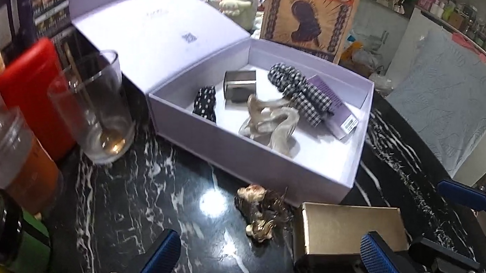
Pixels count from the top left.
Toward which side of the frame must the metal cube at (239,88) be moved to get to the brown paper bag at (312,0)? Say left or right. Right
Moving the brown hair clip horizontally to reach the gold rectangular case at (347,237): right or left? Right
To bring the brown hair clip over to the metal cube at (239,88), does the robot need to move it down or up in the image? Up
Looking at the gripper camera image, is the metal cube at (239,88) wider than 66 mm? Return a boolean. False
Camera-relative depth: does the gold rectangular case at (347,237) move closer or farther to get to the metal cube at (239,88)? Farther
